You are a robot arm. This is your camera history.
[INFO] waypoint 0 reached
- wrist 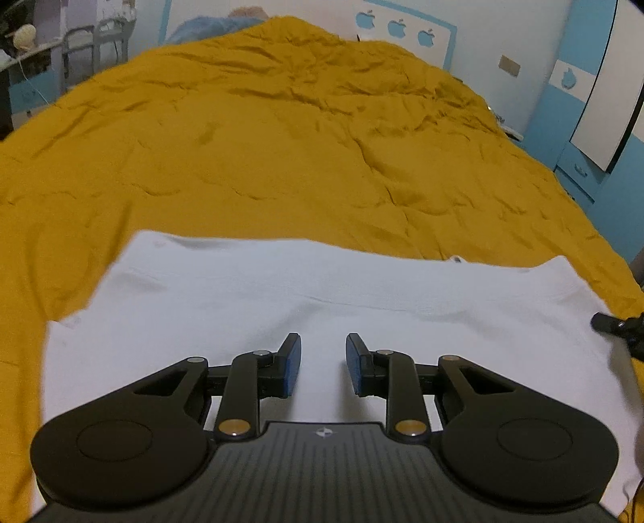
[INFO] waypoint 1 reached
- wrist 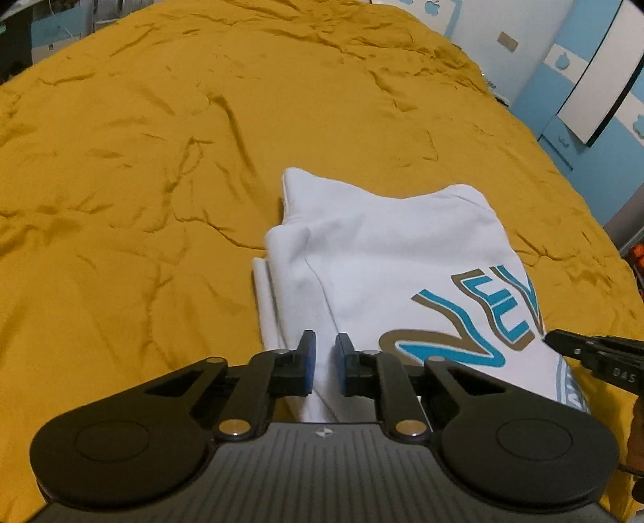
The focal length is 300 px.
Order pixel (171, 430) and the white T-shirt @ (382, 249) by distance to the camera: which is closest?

pixel (171, 430)

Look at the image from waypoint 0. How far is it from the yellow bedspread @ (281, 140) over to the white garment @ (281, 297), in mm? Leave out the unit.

307

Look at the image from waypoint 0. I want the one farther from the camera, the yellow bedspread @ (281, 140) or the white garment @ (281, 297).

yellow bedspread

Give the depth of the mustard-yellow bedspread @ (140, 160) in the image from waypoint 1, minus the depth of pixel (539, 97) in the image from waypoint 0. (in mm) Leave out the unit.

-1096

